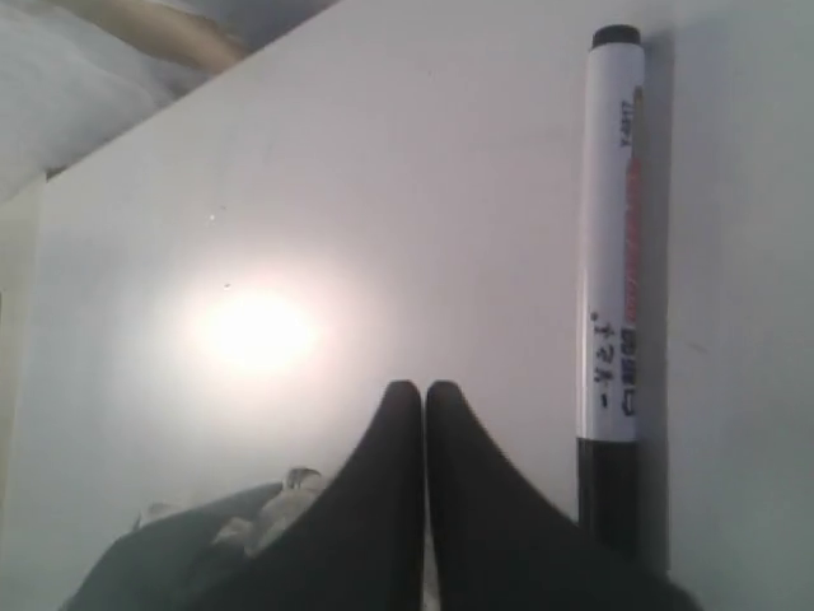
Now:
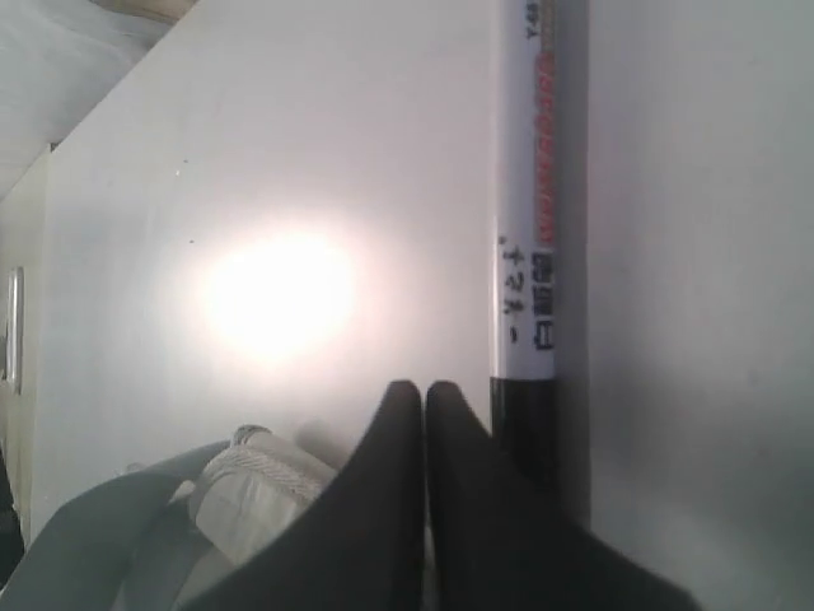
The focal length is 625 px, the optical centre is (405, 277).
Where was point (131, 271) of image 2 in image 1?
[144, 307]
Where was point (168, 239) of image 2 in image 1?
[194, 280]
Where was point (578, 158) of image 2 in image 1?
[661, 250]
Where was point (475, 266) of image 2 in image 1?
[552, 335]
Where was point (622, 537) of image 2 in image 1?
[703, 587]
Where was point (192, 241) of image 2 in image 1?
[225, 283]
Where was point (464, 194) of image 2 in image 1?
[543, 269]
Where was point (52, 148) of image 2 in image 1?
[49, 177]
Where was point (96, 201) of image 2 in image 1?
[102, 234]
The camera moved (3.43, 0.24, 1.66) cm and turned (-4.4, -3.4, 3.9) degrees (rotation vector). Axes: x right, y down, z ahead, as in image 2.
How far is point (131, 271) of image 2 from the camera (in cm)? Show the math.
In image 1: (144, 307)
Lens distortion: small
With the camera's turn undone = (144, 307) rotated by (4.4, 3.4, -3.9) degrees = (188, 275)
Parallax in x = 188 - 131 = 57 px
Pixels from centre = 188 - 405 = -217 px
Depth = (focal length · move right - pixels from centre · move ahead) / parallax = (625 · 3.43 - (-217) · 1.66) / 57 = (2143.75 - (-360.22)) / 57 = 2503.97 / 57 = 43.9 cm
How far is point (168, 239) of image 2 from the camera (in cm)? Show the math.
In image 1: (194, 280)
Lens distortion: small
With the camera's turn undone = (194, 280) rotated by (4.4, 3.4, -3.9) degrees = (233, 245)
Parallax in x = 233 - 168 = 65 px
Pixels from centre = 233 - 405 = -172 px
Depth = (focal length · move right - pixels from centre · move ahead) / parallax = (625 · 3.43 - (-172) · 1.66) / 65 = (2143.75 - (-285.52)) / 65 = 2429.27 / 65 = 37.4 cm
